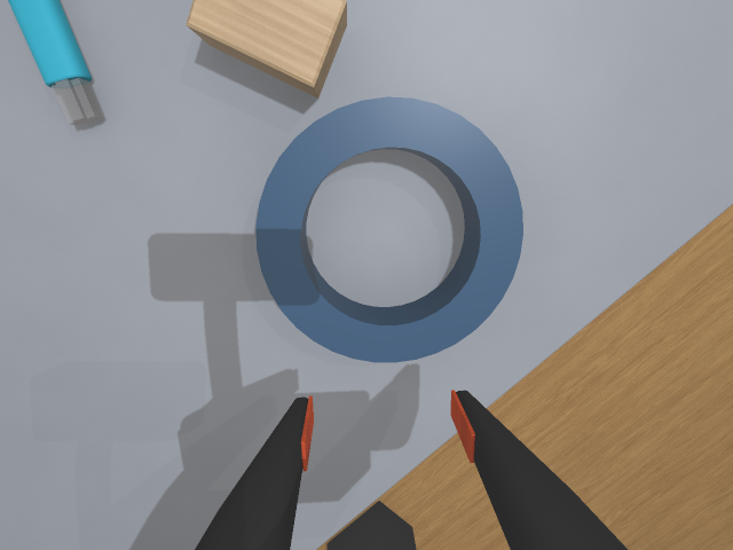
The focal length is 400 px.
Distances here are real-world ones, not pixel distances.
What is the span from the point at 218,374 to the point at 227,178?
0.100 meters

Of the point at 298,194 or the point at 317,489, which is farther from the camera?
the point at 317,489

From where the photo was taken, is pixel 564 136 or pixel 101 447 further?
pixel 101 447

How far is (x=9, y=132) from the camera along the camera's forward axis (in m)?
0.172

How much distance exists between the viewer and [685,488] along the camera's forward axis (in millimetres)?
1430

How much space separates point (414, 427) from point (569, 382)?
126.5 centimetres

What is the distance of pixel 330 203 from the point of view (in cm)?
18.7

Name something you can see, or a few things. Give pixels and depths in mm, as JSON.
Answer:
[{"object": "plug", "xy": [57, 57], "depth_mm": 155}, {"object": "block", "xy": [275, 36], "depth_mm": 142}]

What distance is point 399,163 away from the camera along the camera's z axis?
0.601 ft

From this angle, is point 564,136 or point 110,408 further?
point 110,408

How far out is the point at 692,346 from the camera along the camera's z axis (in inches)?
50.20

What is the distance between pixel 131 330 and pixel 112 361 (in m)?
0.020

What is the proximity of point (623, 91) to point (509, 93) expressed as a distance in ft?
0.171

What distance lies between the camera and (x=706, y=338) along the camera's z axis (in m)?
1.270

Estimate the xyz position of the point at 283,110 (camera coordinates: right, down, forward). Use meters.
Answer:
(-0.036, -0.072, 0.175)

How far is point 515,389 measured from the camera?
4.220 ft

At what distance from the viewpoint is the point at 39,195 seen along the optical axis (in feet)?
0.589

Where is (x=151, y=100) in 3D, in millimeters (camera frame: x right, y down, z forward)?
(-92, -75, 171)
